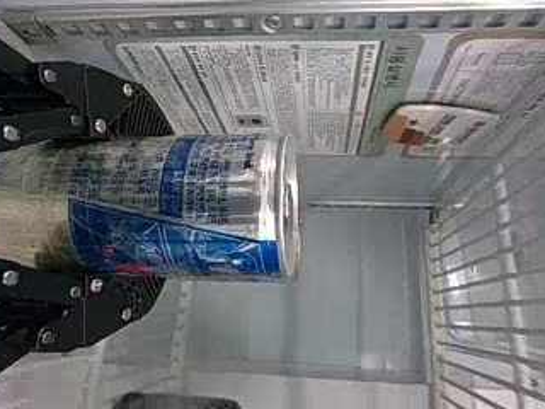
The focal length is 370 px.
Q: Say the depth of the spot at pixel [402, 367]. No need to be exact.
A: The depth is 16 inches.
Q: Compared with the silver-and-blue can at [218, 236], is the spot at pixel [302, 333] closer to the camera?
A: No.
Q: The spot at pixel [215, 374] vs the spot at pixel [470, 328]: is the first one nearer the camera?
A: No.
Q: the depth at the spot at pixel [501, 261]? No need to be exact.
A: It's roughly 10 inches from the lens.
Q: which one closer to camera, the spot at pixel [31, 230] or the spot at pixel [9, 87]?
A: Going with the spot at pixel [9, 87].
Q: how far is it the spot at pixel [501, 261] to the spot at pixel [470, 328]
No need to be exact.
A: About 3 inches, straight-line.
